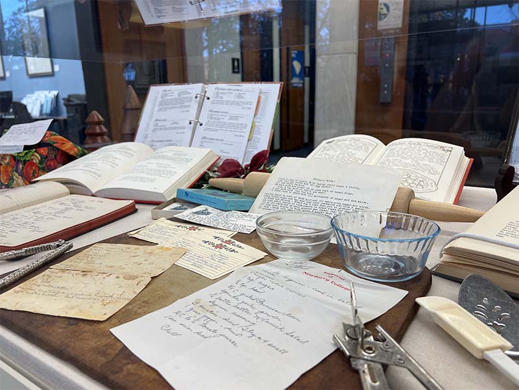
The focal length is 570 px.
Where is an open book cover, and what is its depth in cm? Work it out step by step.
Position in the image: (134, 171)
Opposite edges: (37, 179), (217, 159)
Size in the image = √((217 - 37)² + (179 - 159)²) = 181 px
Actual size ≈ 33.6 cm
Distance = focal length · actual size / size in the image = 570 · 33.6 / 181 = 105.8 cm
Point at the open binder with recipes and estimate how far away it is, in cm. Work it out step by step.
Position in the image: (211, 117)
Opposite edges: (140, 120), (275, 116)
Size in the image = √((275 - 140)² + (120 - 116)²) = 135 px
Actual size ≈ 29.4 cm
Distance = focal length · actual size / size in the image = 570 · 29.4 / 135 = 124.1 cm
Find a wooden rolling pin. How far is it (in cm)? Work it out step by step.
Position in the image: (398, 205)
Opposite edges: (209, 180), (483, 213)
Size in the image = √((483 - 209)² + (213 - 180)²) = 276 px
Actual size ≈ 38.1 cm
Distance = focal length · actual size / size in the image = 570 · 38.1 / 276 = 78.7 cm
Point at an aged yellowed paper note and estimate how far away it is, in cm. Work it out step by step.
Position in the image: (123, 259)
Opposite edges: (52, 267), (184, 253)
Size in the image = √((184 - 52)² + (267 - 253)²) = 133 px
Actual size ≈ 16.6 cm
Distance = focal length · actual size / size in the image = 570 · 16.6 / 133 = 71.1 cm
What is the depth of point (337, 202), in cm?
81.4
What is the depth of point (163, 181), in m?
1.006
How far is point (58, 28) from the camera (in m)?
1.611
